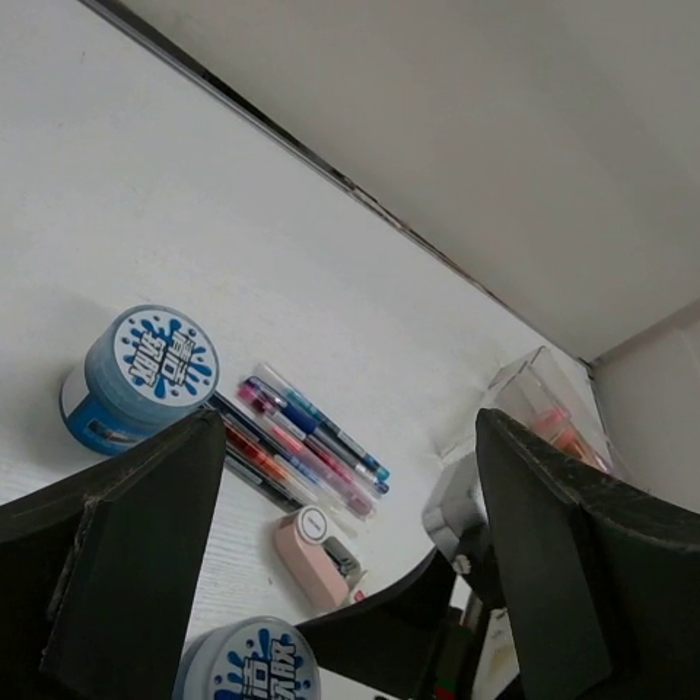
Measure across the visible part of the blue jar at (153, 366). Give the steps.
Actual size ≈ 9.0 cm
Endpoints: (79, 441), (196, 324)
Size in the image = √((196 - 79)² + (441 - 324)²) = 165 px
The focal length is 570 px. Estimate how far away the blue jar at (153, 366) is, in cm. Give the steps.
Distance from the camera = focal length × actual size / size in the image = 570 × 9.0 / 165 = 31.1 cm
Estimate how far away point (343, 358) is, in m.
0.517
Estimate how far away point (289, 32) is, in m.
0.563
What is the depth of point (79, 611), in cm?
7.5
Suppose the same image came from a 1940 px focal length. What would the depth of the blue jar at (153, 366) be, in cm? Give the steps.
Distance from the camera = focal length × actual size / size in the image = 1940 × 9.0 / 165 = 105.8 cm
